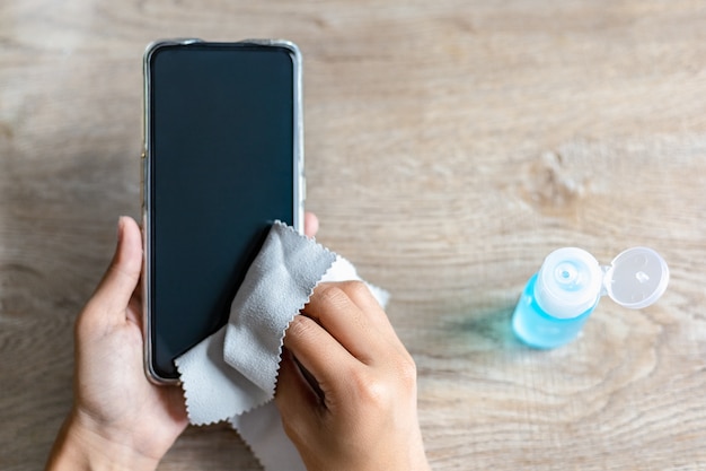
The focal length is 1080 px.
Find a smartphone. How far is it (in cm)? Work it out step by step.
Pixel: (213, 179)
Edges: (169, 382), (240, 43)
Size in pixels = √((240 − 169)² + (382 − 43)²) = 346 px
True size ≈ 16.3 cm
Depth = focal length × true size ÷ size in pixels = 1080 × 16.3 ÷ 346 = 50.9 cm
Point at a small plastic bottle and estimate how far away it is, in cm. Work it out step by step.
Pixel: (583, 291)
Edges: (512, 320), (663, 260)
Size in pixels = √((663 − 512)² + (320 − 260)²) = 162 px
True size ≈ 7.3 cm
Depth = focal length × true size ÷ size in pixels = 1080 × 7.3 ÷ 162 = 48.7 cm
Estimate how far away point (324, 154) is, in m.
0.562
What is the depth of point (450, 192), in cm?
55.5
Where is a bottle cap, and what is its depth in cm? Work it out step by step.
Pixel: (636, 278)
Edges: (607, 293), (665, 262)
Size in pixels = √((665 − 607)² + (293 − 262)²) = 66 px
True size ≈ 3.0 cm
Depth = focal length × true size ÷ size in pixels = 1080 × 3.0 ÷ 66 = 49.1 cm
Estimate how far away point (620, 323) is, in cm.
53.8
